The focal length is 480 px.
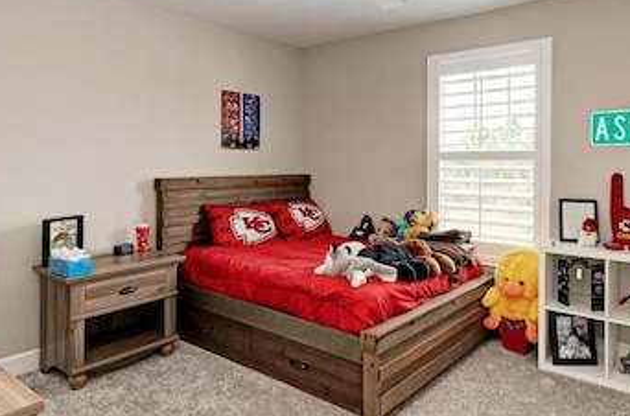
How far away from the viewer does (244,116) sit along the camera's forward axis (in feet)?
14.2

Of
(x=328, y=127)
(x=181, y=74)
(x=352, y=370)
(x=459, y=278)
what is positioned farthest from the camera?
(x=328, y=127)

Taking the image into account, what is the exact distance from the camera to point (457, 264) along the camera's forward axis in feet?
10.3

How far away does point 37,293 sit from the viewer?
3.38 m

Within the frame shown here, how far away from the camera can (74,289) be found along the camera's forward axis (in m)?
3.02

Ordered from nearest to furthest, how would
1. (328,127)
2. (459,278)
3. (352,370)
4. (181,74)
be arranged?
(352,370) < (459,278) < (181,74) < (328,127)

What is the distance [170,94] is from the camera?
383 centimetres

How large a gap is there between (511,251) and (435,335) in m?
0.92

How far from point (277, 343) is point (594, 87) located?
257cm

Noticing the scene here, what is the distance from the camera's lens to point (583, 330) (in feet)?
9.29

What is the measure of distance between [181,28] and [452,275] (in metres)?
2.75

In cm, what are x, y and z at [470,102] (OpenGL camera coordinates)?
(122, 83, -354)

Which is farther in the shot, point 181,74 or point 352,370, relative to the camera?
point 181,74

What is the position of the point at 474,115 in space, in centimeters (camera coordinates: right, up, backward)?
(124, 72, -352)

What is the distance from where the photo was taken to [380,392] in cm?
241

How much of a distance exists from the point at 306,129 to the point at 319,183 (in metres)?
0.56

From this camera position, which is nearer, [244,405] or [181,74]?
[244,405]

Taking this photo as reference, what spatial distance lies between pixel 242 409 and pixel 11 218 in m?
1.81

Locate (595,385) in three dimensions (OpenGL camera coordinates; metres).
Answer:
(1.62, -1.01, -2.65)

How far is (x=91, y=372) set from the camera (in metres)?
3.20

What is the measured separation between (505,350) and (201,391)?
1.89 metres

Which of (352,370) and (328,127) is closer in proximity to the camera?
(352,370)

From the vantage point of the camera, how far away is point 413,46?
3846 mm
